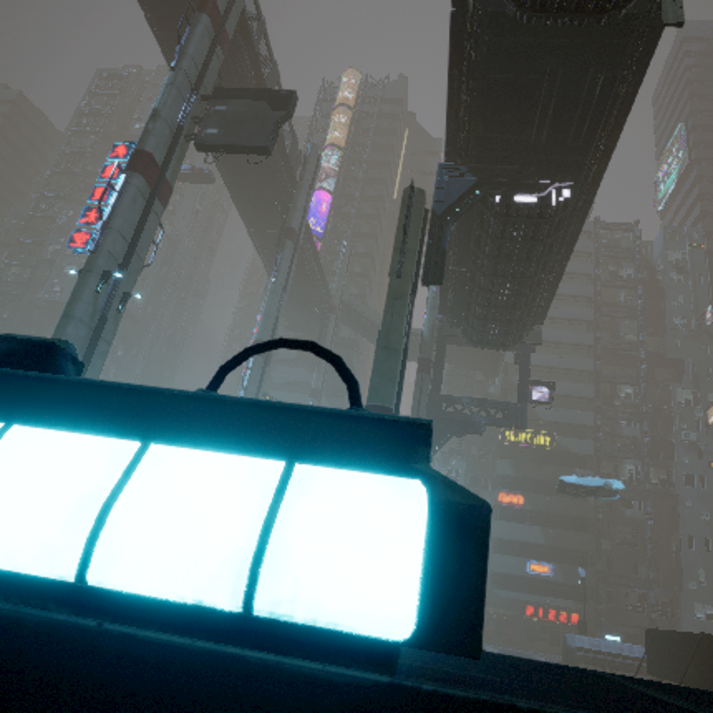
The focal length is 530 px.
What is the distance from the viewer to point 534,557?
47405 mm

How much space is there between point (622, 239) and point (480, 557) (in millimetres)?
72280

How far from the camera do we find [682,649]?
21.6 metres

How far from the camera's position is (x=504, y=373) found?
5806cm

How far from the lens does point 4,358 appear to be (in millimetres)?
1177

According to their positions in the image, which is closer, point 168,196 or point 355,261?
point 168,196

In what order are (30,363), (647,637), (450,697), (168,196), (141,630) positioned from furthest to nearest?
(647,637)
(168,196)
(30,363)
(141,630)
(450,697)

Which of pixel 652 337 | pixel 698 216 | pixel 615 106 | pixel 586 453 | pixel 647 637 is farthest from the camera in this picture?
pixel 698 216

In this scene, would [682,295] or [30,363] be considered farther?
[682,295]

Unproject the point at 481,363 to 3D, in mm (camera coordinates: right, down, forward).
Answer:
(13094, 818, 54790)

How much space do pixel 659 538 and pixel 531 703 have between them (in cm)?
6368

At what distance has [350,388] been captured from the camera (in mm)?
1099

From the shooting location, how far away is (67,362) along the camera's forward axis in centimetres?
123

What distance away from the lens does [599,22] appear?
12831 millimetres

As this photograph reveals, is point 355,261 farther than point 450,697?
Yes

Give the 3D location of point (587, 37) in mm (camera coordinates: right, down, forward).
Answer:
(6388, -8774, 14692)

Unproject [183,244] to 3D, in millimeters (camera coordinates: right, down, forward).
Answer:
(-23862, -15397, 75006)

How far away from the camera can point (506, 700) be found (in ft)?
2.49

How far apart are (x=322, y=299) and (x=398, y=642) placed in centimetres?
5470

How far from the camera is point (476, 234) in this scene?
71.7 ft

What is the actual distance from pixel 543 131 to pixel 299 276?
117ft

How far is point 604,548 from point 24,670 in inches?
2245

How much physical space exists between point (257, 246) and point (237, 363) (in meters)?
48.6
